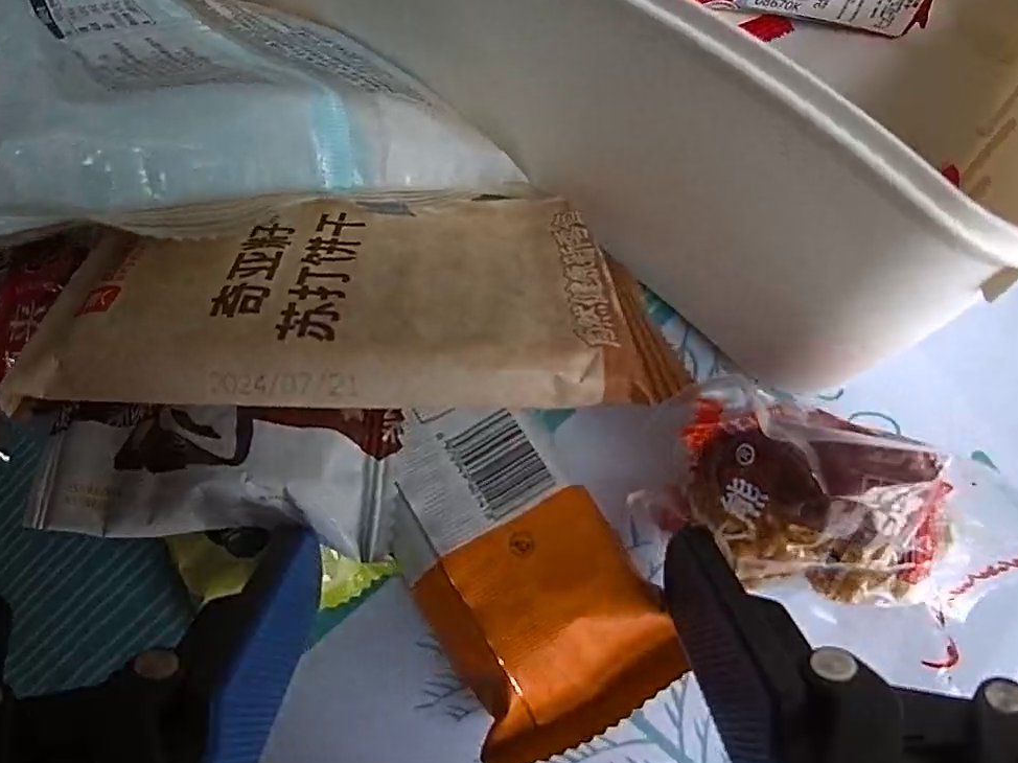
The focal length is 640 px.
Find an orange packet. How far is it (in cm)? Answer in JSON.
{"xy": [528, 590], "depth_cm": 11.2}
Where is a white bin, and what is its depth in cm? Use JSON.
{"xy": [771, 188], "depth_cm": 8.7}
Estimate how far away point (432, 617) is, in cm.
12.2
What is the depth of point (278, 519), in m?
0.111
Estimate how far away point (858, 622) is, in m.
0.123
